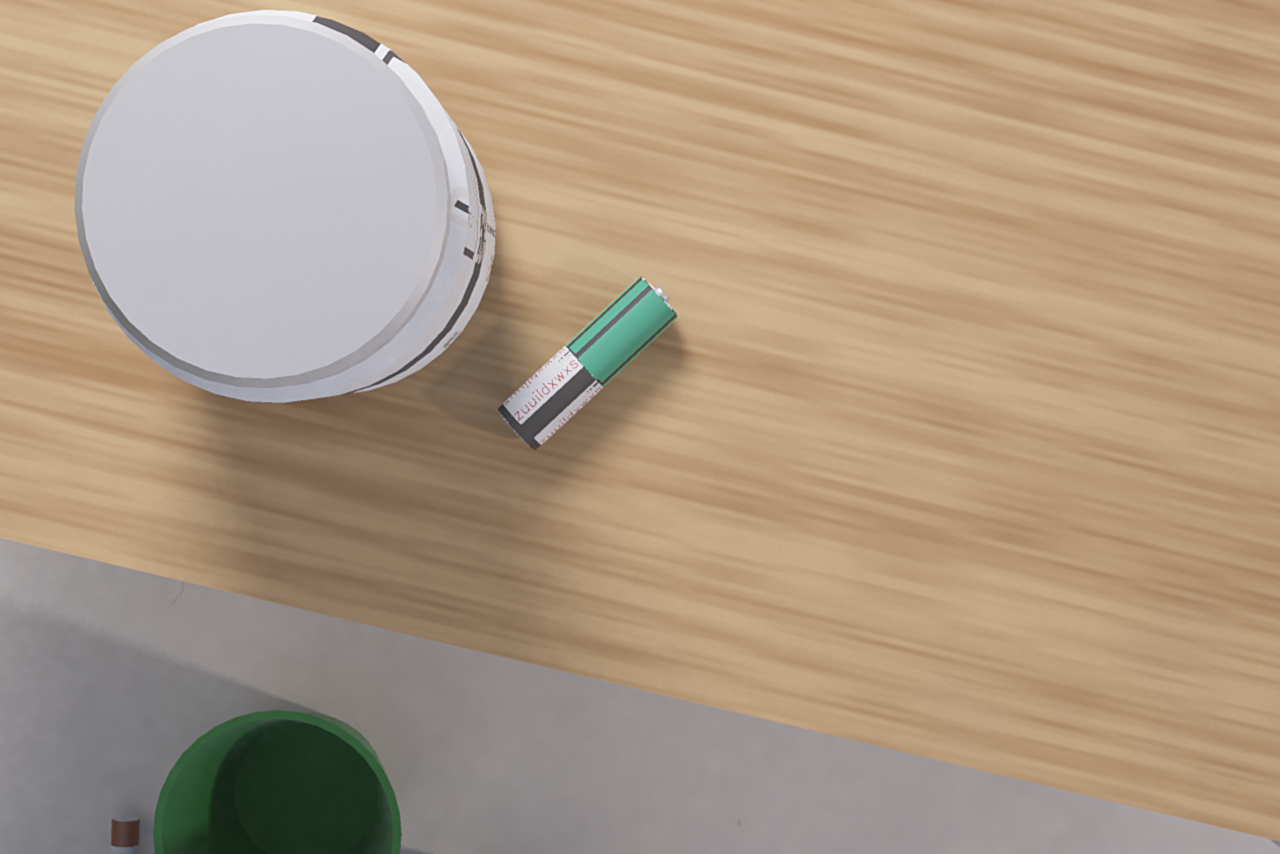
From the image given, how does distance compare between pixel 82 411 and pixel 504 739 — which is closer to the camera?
pixel 82 411

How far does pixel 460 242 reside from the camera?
0.530m

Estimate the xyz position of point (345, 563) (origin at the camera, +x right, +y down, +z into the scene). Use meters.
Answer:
(-0.075, 0.035, 0.650)

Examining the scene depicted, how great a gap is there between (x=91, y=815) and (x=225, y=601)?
96 mm

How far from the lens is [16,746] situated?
95.9 cm

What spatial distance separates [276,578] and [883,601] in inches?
6.13

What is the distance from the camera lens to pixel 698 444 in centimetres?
65.0

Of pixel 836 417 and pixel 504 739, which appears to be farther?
pixel 504 739

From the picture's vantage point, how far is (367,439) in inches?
25.56

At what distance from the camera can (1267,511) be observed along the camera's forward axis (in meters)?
0.651

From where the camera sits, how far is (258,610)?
0.958 m

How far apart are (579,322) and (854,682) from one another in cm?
11.6

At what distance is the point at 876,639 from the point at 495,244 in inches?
5.53

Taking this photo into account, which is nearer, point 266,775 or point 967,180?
point 967,180

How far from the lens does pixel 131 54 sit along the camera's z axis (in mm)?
646

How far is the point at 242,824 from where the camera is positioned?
3.139 feet

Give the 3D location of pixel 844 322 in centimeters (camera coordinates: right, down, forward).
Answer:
(5.2, -2.7, 64.9)
